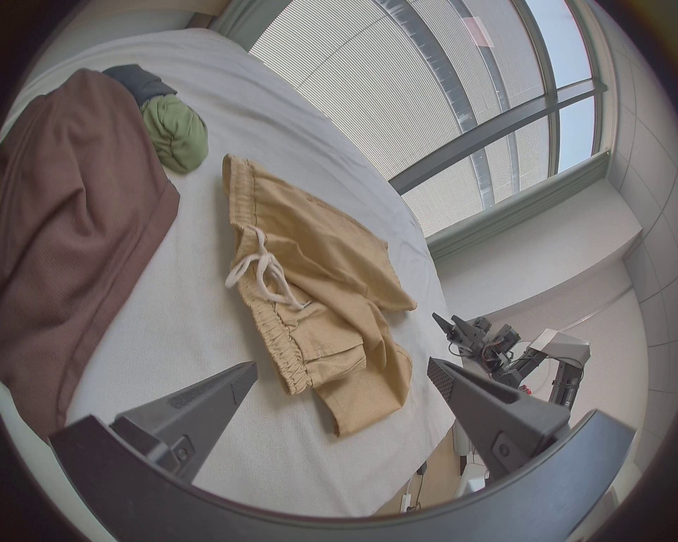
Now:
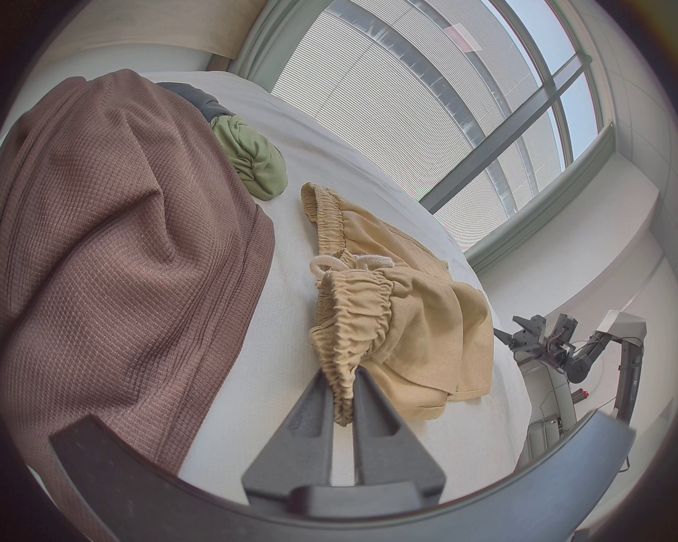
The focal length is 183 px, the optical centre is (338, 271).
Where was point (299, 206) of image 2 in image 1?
[217, 176]
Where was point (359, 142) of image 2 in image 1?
[335, 110]
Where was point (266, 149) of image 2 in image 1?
[185, 127]
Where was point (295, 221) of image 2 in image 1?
[203, 194]
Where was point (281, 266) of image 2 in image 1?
[177, 235]
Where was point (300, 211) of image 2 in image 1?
[213, 183]
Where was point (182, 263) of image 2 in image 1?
[96, 236]
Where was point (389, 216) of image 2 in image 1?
[329, 190]
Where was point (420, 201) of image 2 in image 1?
[391, 178]
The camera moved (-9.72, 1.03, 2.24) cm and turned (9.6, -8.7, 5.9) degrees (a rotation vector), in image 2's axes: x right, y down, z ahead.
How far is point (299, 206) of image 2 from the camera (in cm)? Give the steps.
In image 1: (217, 176)
Lens distortion: too large to triangulate
Depth by eye ~ 22.8 cm
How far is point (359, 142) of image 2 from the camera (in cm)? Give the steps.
In image 1: (335, 110)
Lens distortion: too large to triangulate
Depth by eye ~ 103.7 cm
